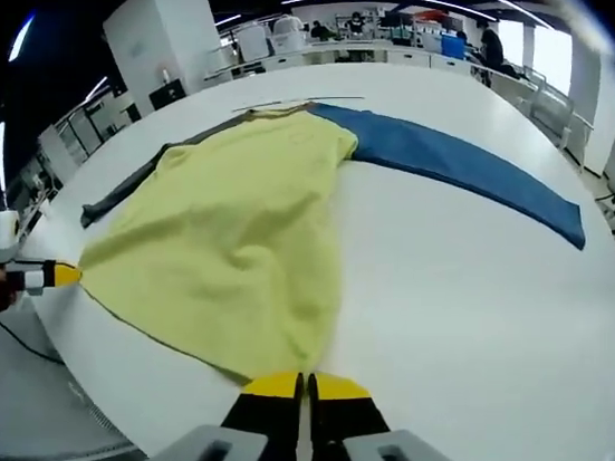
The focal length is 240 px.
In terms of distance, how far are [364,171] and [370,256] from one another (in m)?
0.104

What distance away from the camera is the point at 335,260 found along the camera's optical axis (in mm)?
153

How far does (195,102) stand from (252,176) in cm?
79.6

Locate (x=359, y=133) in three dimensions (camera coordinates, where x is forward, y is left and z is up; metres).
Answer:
(0.277, -0.066, 0.125)

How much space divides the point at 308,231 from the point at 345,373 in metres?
0.098

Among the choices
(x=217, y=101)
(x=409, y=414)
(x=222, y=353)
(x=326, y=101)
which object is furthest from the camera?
(x=217, y=101)

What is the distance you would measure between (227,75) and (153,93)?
0.892 meters

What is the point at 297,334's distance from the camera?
123 millimetres

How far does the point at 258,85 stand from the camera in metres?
0.661

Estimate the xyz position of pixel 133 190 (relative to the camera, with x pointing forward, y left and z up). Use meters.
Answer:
(0.337, 0.310, 0.085)

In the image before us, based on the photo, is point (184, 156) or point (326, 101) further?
point (326, 101)

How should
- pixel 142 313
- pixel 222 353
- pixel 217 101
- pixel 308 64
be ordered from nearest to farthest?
pixel 222 353 < pixel 142 313 < pixel 217 101 < pixel 308 64

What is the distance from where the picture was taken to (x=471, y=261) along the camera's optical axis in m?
0.140

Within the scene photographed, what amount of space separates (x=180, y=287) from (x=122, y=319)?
8.0 cm

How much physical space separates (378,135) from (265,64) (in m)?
2.292

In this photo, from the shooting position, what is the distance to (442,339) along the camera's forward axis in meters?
0.111

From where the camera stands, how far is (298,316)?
13.2 cm

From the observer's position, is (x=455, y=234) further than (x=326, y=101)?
No

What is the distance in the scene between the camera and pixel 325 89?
472mm

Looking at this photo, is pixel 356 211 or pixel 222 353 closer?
pixel 222 353

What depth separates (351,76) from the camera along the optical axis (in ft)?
1.834

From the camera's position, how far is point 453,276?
136 millimetres

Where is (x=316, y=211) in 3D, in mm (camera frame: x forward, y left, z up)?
(178, -7, 14)
